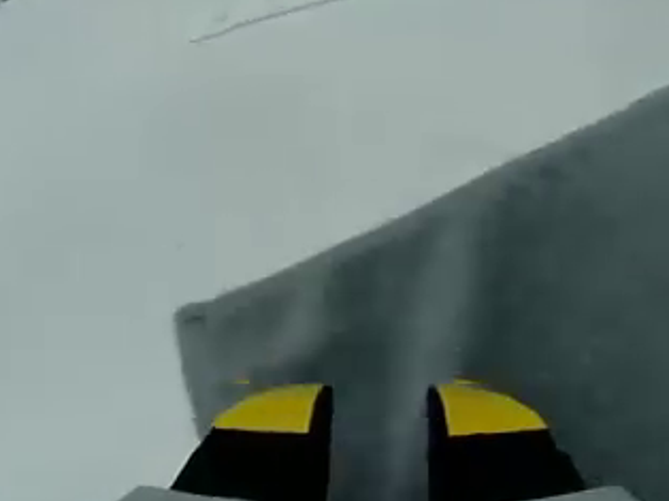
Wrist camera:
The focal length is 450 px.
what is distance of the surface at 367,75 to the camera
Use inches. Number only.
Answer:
11
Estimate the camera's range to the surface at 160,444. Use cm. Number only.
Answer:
16
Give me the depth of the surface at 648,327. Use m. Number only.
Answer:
0.16
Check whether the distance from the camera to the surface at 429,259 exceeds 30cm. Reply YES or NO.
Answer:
NO
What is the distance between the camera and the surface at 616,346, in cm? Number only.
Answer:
16
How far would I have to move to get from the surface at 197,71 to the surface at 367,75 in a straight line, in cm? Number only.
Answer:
13
